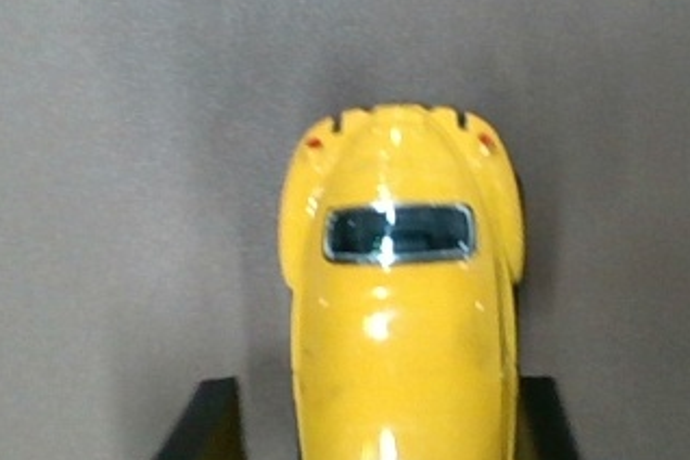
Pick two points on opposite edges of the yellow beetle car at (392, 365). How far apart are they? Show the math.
True size ≈ 3.8 cm
Opposite edges: (294, 370), (515, 361)
Size in the image = √((515 - 294)² + (370 - 361)²) = 221 px
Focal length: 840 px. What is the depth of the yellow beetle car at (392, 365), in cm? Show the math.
Distance = focal length × true size / size in the image = 840 × 3.8 / 221 = 14.4 cm
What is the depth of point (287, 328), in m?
0.178
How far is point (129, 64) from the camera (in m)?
0.173
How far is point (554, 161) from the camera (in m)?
0.178
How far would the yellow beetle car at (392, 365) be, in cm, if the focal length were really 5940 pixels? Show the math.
Distance = focal length × true size / size in the image = 5940 × 3.8 / 221 = 102.1 cm
